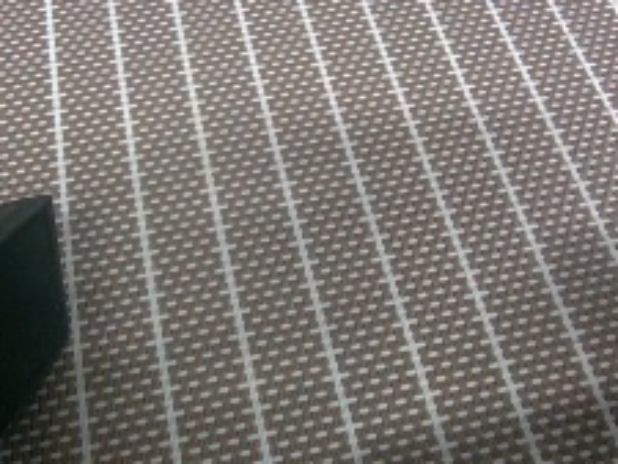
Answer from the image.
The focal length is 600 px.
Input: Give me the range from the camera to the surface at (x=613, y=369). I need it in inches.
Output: 4
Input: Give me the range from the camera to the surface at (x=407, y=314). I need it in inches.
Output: 4
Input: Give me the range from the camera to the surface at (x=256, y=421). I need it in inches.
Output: 4
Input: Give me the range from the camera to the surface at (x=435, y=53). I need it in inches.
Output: 5
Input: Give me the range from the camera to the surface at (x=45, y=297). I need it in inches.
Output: 3
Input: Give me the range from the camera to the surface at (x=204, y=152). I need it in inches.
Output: 4
